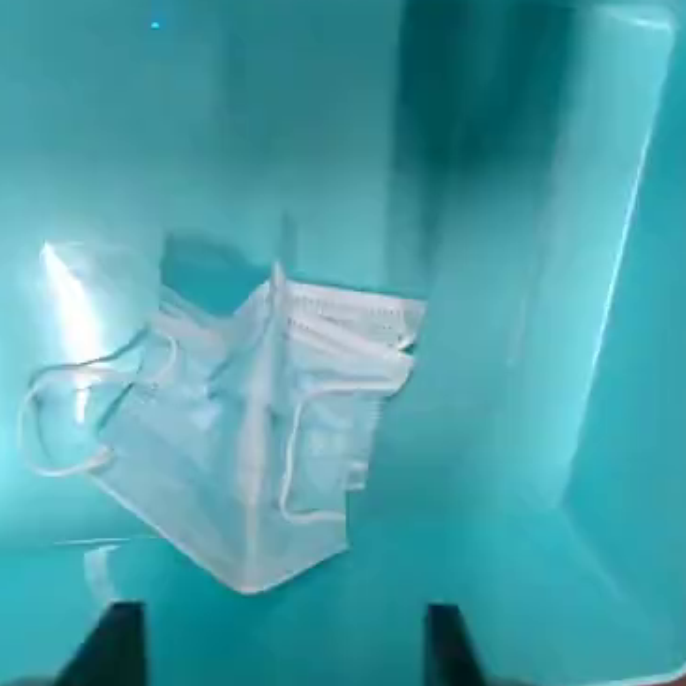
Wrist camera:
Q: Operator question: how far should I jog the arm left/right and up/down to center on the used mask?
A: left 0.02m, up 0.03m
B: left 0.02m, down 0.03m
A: A
